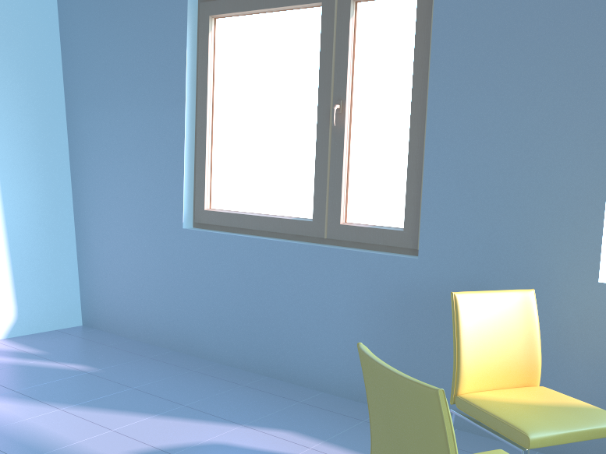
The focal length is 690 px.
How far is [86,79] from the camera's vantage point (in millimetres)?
4336

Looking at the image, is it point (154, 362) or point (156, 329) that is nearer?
point (154, 362)

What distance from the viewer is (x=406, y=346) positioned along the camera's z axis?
120 inches

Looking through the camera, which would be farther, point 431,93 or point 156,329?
point 156,329

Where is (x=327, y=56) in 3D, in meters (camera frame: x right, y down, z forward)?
(0.12, -0.81, 3.30)

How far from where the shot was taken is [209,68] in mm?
3787

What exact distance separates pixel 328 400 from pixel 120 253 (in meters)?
1.71

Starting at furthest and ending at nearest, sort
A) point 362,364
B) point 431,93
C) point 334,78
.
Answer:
point 334,78
point 431,93
point 362,364

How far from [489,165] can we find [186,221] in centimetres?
181

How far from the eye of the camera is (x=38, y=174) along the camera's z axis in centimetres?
431

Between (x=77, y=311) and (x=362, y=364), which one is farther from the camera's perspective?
(x=77, y=311)

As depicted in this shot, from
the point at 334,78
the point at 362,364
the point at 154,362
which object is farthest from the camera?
the point at 154,362

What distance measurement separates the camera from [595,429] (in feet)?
6.48

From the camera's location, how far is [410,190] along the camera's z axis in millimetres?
3066

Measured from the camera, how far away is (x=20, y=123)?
4.24 metres

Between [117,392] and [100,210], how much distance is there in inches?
56.5

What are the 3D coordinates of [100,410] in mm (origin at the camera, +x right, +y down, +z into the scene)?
(-879, 796, 3015)

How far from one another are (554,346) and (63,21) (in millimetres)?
3536

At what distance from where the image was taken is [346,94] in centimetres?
325

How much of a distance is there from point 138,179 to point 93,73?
0.75 metres

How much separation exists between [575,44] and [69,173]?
3176mm

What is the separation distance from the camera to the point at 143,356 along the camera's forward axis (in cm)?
386

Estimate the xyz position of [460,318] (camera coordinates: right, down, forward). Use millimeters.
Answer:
(520, 301, 2259)
